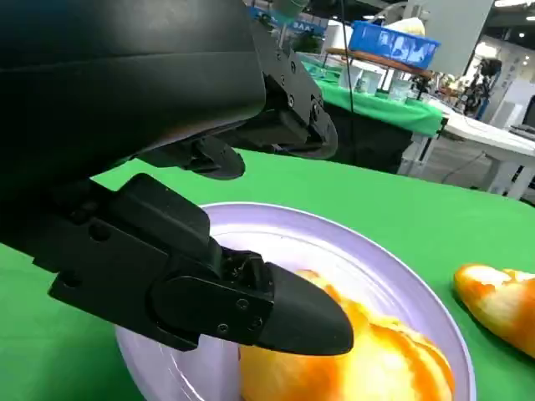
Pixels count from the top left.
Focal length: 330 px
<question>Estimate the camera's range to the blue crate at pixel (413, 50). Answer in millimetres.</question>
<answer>867 mm</answer>
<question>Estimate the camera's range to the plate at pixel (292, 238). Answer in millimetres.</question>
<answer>271 mm</answer>
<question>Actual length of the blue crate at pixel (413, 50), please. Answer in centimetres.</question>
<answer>22.2 cm</answer>
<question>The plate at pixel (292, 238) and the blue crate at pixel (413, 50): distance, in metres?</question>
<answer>0.819 m</answer>
